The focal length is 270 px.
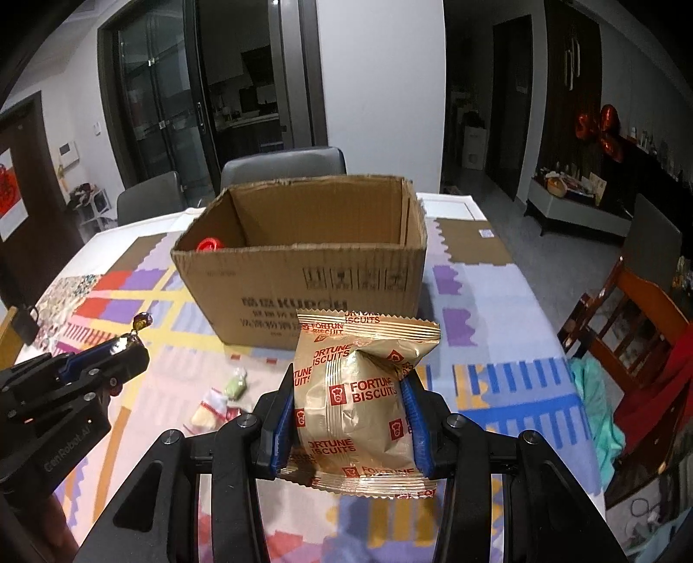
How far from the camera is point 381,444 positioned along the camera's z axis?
79 millimetres

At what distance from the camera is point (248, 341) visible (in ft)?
0.993

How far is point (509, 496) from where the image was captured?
0.052 metres

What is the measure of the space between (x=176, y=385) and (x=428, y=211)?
563mm

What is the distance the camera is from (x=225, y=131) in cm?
270.7

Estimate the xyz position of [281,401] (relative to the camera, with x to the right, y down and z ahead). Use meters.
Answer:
(-0.023, 0.035, 0.084)

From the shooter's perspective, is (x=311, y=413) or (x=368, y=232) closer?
(x=311, y=413)

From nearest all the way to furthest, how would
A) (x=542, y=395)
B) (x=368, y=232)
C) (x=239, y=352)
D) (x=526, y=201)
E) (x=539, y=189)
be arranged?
(x=542, y=395), (x=239, y=352), (x=368, y=232), (x=539, y=189), (x=526, y=201)

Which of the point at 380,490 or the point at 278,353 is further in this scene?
the point at 278,353

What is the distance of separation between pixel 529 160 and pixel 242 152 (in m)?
3.345

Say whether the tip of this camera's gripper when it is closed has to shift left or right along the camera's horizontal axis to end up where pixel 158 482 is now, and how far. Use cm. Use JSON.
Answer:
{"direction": "left", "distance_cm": 5.4}

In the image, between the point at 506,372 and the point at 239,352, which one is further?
the point at 239,352

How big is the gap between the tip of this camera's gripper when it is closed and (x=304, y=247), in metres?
0.104

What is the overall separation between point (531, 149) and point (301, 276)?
8.712 feet

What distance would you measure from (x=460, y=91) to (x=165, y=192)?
375.2cm

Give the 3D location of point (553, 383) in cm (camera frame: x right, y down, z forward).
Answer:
(24.5, 10.3, 24.1)

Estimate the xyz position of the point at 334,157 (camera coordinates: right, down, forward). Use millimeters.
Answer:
(-43, -366, 630)

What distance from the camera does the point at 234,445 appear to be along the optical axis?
6.1 cm

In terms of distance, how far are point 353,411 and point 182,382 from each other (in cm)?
29.6

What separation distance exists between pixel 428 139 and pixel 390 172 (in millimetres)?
277

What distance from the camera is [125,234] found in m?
0.658

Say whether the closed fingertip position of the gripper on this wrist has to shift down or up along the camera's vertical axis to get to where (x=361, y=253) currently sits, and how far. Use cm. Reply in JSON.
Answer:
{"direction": "up", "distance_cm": 6.9}

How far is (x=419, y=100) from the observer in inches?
39.45

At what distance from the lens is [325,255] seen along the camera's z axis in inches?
7.70

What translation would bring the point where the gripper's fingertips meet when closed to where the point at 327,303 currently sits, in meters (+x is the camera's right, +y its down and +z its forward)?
(-0.021, -0.032, 0.105)

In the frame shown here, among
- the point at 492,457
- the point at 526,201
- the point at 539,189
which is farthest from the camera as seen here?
the point at 526,201

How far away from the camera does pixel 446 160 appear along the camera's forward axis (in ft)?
9.831
